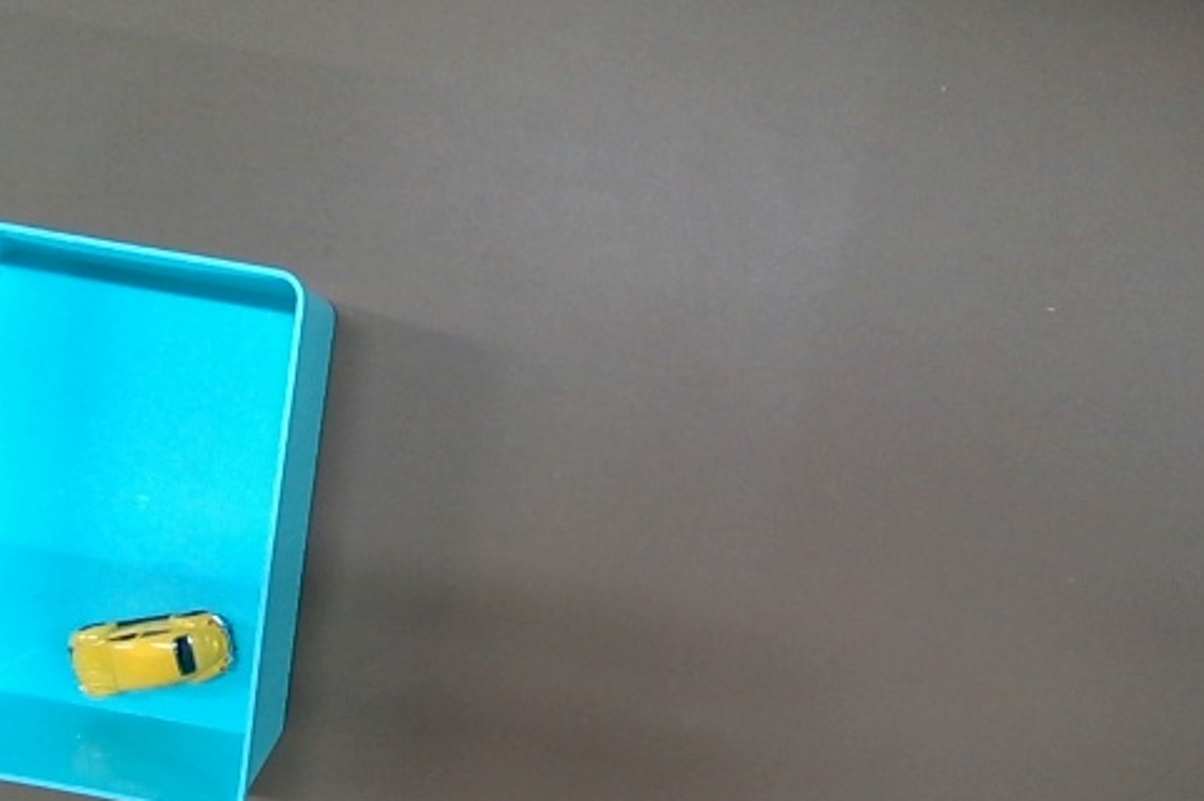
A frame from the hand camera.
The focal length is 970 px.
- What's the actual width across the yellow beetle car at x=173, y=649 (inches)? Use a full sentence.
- The width of the yellow beetle car at x=173, y=649 is 1.7 inches.
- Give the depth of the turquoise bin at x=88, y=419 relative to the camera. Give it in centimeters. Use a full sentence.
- The distance from the camera to the turquoise bin at x=88, y=419 is 63.9 centimeters.
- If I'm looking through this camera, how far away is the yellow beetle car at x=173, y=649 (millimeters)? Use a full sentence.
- The estimated depth of the yellow beetle car at x=173, y=649 from the camera is 622 millimeters.
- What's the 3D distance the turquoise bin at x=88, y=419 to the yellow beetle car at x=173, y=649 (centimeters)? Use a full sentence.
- The estimated distance from the yellow beetle car at x=173, y=649 to the turquoise bin at x=88, y=419 is 16.4 centimeters.
